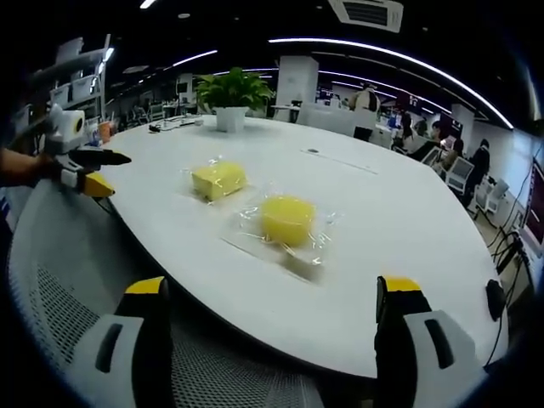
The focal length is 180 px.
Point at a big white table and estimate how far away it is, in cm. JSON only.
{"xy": [399, 221], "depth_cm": 31.0}
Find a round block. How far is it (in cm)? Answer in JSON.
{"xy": [287, 219], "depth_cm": 24.0}
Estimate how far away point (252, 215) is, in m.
0.297
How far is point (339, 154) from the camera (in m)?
0.643
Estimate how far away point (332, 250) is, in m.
0.243
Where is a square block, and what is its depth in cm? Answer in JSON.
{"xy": [218, 179], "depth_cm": 31.1}
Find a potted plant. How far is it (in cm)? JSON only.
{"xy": [231, 98], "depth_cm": 69.9}
